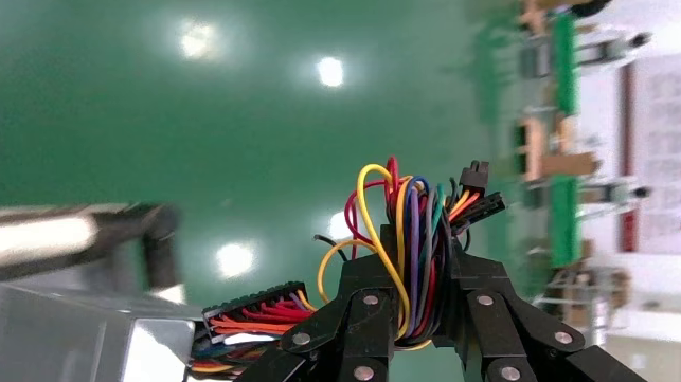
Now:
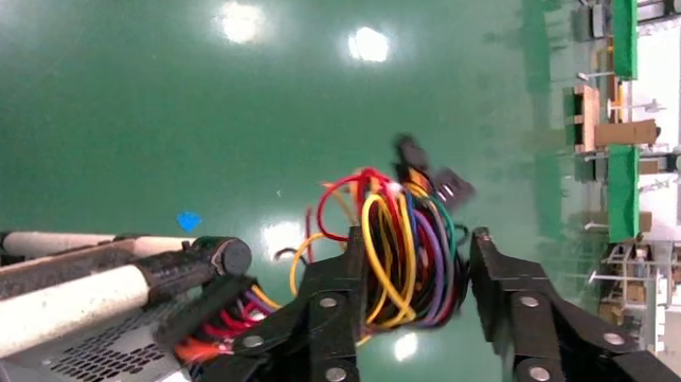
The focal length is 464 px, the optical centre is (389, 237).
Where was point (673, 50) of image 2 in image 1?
[609, 90]
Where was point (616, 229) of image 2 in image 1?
[559, 253]
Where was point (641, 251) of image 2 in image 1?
[583, 276]
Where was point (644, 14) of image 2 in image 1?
[583, 56]
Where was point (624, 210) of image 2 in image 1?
[565, 236]
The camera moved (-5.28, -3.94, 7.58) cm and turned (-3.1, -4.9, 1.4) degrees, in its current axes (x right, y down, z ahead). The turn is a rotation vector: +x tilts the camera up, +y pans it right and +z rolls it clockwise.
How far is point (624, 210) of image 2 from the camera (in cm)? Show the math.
Match in image 1: (565, 236)
Lens distortion: small
With the camera's turn undone = (565, 236) rotated by (3.1, 4.9, -1.4) degrees = (612, 205)
Disparity in x = 612 - 624 = -12 px
Pixels from centre = 612 - 389 = 223 px
Depth = (focal length * move right - pixels from centre * move ahead) / disparity = (464 * (-5.28) - 223 * 7.58) / (-12) = (-2449.92 - 1690.34) / (-12) = -4140.26 / (-12) = 345.0 cm
